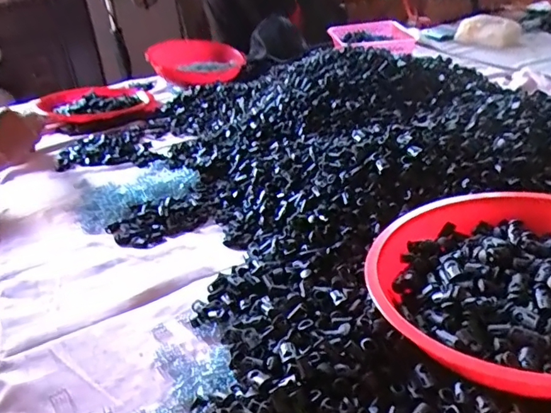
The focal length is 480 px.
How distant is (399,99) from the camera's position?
2.546 ft

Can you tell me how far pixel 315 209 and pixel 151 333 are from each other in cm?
23.6

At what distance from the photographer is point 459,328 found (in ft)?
1.236

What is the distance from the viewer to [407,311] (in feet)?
1.380

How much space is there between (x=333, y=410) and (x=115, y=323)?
0.269 m

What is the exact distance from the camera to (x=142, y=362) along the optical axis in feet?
1.513

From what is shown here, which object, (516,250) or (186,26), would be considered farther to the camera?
(186,26)

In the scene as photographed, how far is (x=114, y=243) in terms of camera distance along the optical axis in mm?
641

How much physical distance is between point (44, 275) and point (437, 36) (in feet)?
4.731

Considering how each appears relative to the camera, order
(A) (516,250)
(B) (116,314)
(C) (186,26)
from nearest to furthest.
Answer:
(A) (516,250) < (B) (116,314) < (C) (186,26)

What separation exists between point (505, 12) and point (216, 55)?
54.55 inches

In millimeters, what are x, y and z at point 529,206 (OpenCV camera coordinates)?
(262, 0, 493)

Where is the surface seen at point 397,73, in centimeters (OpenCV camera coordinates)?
(20.6, -22.4, 80.4)

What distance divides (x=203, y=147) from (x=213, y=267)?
341 millimetres

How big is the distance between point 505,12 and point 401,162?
175.4 cm

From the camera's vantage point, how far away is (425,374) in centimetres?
36.9

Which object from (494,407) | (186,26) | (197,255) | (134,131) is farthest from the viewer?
(186,26)

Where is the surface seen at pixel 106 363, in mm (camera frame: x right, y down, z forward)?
(-165, 153, 465)

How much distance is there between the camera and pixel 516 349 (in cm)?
35.0

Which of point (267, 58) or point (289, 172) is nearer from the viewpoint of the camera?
point (289, 172)

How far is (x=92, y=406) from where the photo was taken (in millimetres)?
417

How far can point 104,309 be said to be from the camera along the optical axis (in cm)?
53.2
